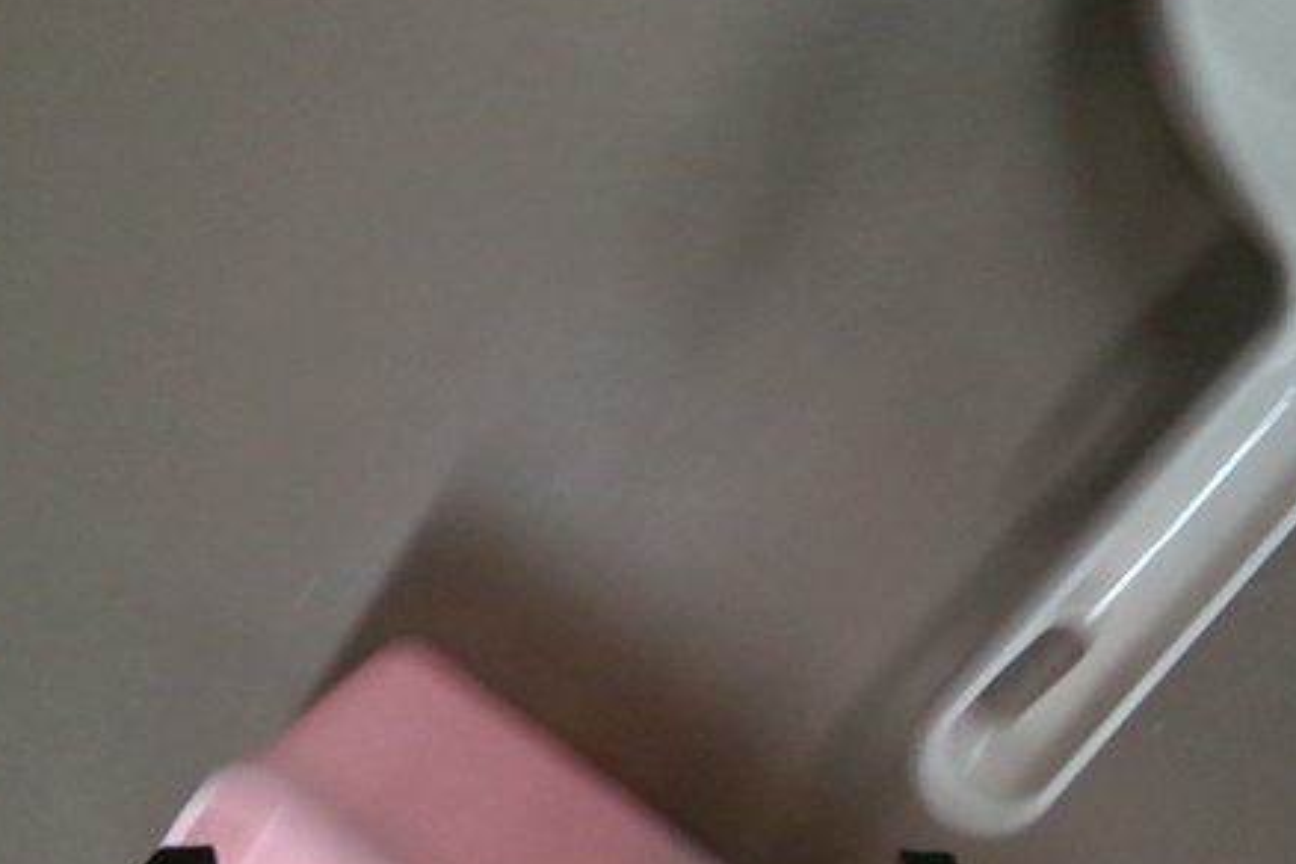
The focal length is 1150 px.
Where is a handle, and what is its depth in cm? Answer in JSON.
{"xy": [1072, 664], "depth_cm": 31.0}
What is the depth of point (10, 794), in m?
0.40
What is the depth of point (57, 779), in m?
0.39
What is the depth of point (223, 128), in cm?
31.6
